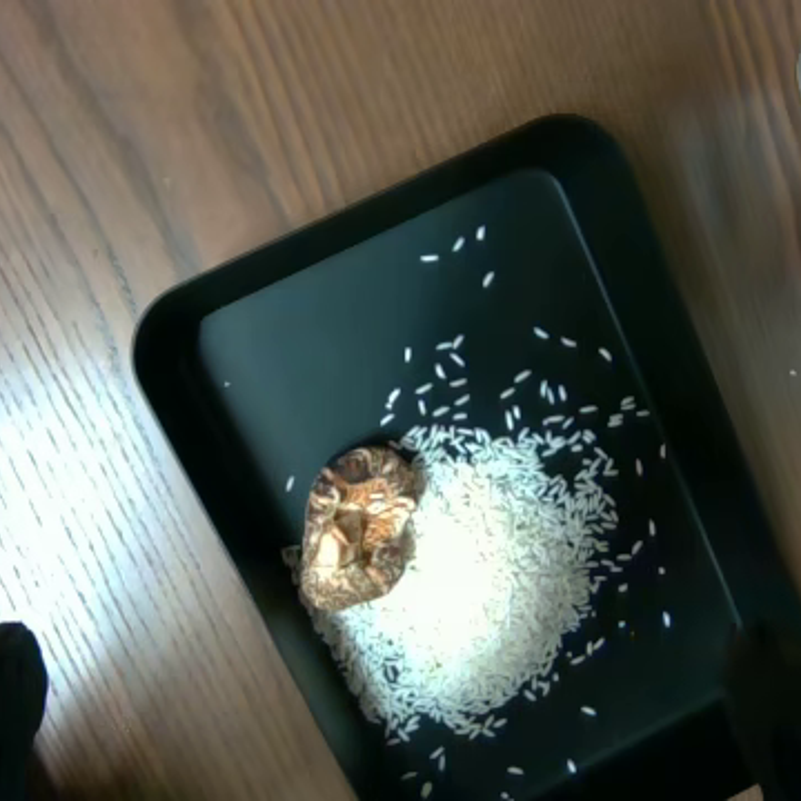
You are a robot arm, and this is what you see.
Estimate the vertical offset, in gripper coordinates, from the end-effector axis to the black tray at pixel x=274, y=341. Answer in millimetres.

down by 32

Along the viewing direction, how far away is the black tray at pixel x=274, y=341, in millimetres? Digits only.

285

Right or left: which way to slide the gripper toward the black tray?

left

